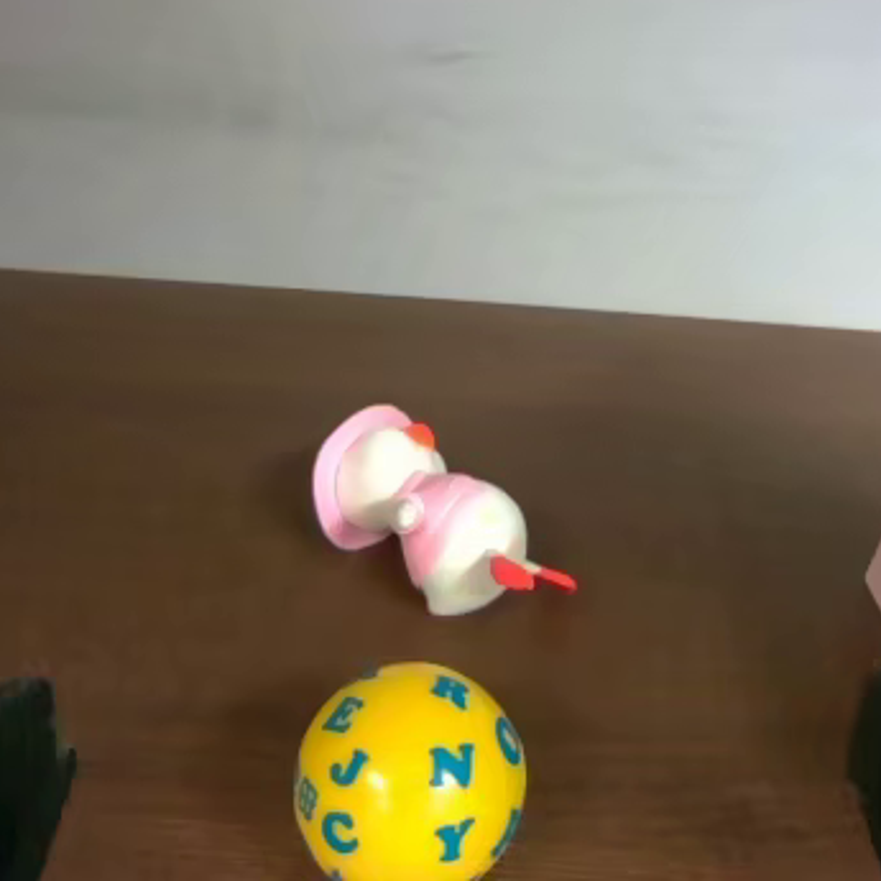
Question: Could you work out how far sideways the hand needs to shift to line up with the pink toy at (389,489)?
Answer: 33 mm left

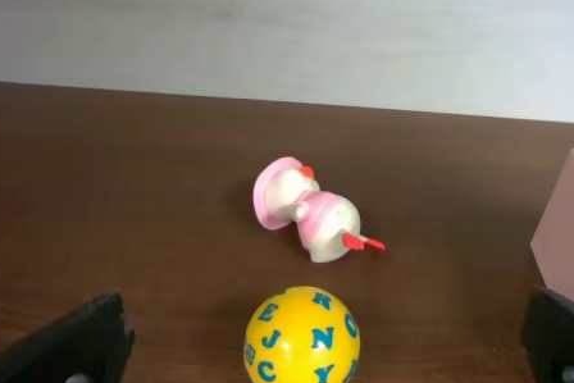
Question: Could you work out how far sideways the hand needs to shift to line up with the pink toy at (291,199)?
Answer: 33 mm left

